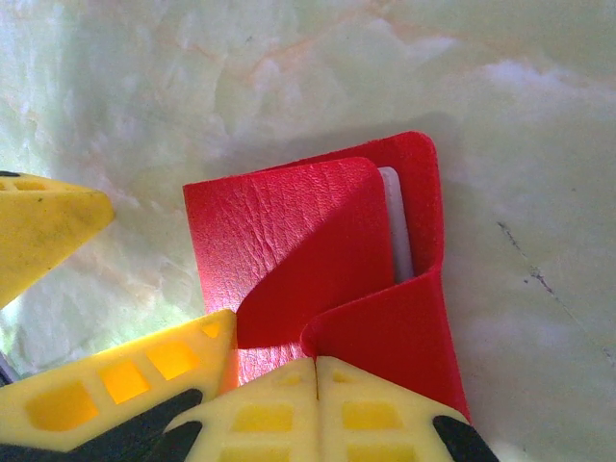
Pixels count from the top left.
**Question:** What is the direct line distance between point (187, 176) and point (534, 281)?
a: 0.291 metres
b: 0.463 metres
c: 0.183 metres
d: 0.115 metres
**Answer:** d: 0.115 metres

**Question:** Along the viewing direction, how far away is point (534, 281)?
a: 0.019 metres
b: 0.038 metres
c: 0.079 metres
d: 0.163 metres
**Answer:** c: 0.079 metres

**Question:** Looking at this photo, what's the depth of point (578, 48)?
a: 0.069 metres
b: 0.040 metres
**Answer:** a: 0.069 metres

**Question:** how much deeper in the frame is point (128, 234) than point (400, 192)
a: 0.081 metres
b: 0.042 metres
c: 0.156 metres
d: 0.022 metres
**Answer:** a: 0.081 metres

**Question:** How far back from the lens is point (268, 188)?
a: 0.051 metres
b: 0.097 metres
**Answer:** b: 0.097 metres

**Question:** Identify the one closer to the camera: point (454, 265) or point (187, 176).
a: point (187, 176)
b: point (454, 265)
**Answer:** b: point (454, 265)

